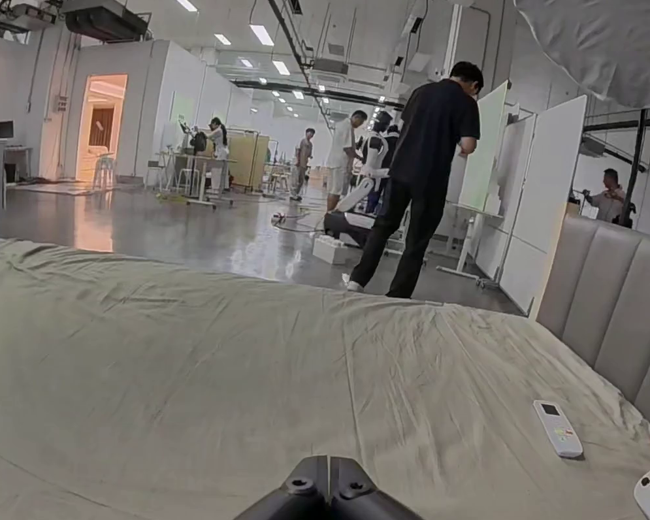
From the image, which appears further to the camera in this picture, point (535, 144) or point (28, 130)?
point (28, 130)

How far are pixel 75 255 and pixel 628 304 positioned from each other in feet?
4.641

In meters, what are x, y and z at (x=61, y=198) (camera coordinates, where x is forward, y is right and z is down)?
(4.791, -4.062, -1.062)

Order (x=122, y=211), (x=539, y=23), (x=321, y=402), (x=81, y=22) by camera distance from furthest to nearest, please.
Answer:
(x=81, y=22)
(x=122, y=211)
(x=539, y=23)
(x=321, y=402)

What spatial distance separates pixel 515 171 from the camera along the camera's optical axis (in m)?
3.346

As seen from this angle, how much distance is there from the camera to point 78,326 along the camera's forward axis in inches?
22.20

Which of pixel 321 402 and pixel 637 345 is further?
pixel 637 345

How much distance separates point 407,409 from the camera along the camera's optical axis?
1.665 feet

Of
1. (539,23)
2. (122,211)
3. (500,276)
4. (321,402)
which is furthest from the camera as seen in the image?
(122,211)

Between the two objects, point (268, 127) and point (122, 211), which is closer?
point (122, 211)

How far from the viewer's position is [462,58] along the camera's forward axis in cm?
524.6

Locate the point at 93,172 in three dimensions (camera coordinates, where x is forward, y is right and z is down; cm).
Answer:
(640.2, -459.6, -184.7)

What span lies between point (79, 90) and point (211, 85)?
2.792 m

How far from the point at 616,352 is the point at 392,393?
55.3cm

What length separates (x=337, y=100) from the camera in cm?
683.6

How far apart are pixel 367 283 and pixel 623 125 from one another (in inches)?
309.21

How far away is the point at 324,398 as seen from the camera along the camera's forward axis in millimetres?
505

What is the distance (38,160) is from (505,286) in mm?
7858

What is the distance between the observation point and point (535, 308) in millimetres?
1023

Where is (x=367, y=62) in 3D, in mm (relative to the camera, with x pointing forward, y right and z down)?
(7064, 855, -4134)

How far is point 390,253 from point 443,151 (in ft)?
6.263

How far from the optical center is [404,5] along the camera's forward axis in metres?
5.980

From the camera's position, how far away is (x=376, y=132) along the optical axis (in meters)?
3.882
